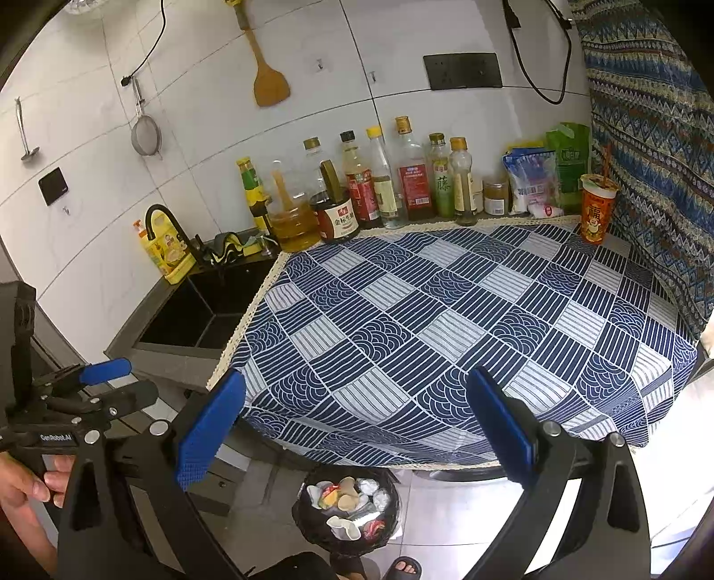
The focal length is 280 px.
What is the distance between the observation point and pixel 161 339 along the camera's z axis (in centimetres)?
69.5

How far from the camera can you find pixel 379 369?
14.44 inches

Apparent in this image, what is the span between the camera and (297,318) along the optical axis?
49.4cm

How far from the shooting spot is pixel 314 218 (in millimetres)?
666

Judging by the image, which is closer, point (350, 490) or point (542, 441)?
point (542, 441)

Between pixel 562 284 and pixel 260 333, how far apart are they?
0.550m

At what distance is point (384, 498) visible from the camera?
0.522 m

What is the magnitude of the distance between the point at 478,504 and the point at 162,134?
1.726 m

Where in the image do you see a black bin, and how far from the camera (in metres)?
(348,509), 0.523 metres

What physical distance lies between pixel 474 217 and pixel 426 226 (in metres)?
0.115

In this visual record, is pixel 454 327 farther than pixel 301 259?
No

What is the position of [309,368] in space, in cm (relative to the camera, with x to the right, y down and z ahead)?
(-6.6, 10.8, 39.8)

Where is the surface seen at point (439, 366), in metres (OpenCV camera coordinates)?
(0.113, 0.092, 0.343)

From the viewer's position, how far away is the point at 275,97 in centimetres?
52.5

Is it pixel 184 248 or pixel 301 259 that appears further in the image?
pixel 184 248

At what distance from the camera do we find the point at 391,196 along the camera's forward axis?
0.583m

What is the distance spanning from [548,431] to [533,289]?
40.0 cm

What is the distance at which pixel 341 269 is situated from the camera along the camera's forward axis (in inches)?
22.68

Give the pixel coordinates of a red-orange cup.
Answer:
(597, 209)
